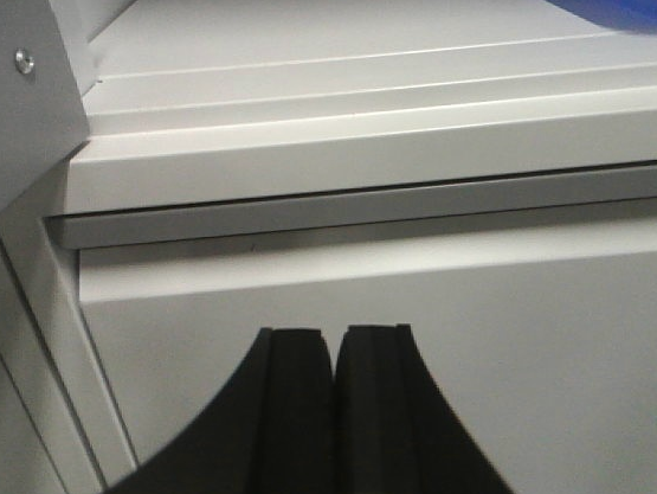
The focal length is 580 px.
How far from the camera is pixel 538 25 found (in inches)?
12.47

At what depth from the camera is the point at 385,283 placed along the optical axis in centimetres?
26.2

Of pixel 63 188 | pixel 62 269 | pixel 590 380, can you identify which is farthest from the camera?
pixel 590 380

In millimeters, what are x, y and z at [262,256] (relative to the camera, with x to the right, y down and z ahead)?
(-30, 4, 263)

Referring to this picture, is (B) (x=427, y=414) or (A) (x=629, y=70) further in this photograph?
(A) (x=629, y=70)

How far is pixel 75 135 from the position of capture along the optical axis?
0.231 metres

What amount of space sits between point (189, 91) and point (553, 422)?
248mm

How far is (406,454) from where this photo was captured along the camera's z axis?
3.06 inches

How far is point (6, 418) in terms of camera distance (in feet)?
1.000

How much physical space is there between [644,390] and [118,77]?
30.8 cm

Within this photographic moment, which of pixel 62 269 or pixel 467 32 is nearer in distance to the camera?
pixel 62 269

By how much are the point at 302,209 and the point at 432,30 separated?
15.3 centimetres

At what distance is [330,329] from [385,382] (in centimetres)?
18.3

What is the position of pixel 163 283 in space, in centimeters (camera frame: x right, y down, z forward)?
(-7.3, 1.6, 26.3)

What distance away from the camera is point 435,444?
80mm

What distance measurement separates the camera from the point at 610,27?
29.9cm

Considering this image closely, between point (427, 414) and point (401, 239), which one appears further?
point (401, 239)

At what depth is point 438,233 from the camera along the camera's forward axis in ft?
0.855

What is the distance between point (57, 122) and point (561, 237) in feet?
0.699

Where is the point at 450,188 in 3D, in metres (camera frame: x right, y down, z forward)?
(0.050, -0.024, 0.239)

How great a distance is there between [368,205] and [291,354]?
145mm

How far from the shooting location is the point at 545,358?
0.941ft

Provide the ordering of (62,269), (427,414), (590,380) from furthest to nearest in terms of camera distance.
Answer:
(590,380)
(62,269)
(427,414)
